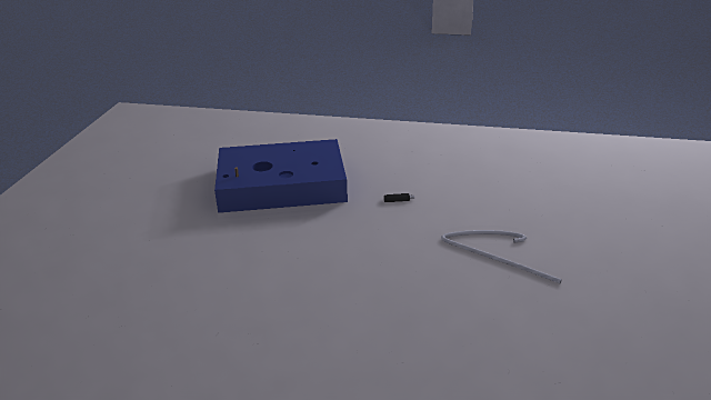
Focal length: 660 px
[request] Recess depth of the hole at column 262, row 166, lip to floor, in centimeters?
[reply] 1.3 cm
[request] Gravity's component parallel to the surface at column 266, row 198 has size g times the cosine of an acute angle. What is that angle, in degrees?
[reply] 0 deg
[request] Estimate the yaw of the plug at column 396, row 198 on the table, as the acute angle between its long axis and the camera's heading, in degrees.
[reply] 85 deg
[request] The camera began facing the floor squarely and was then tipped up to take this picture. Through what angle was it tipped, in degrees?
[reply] 59 deg
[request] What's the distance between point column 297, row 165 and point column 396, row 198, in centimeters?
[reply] 15.3 cm
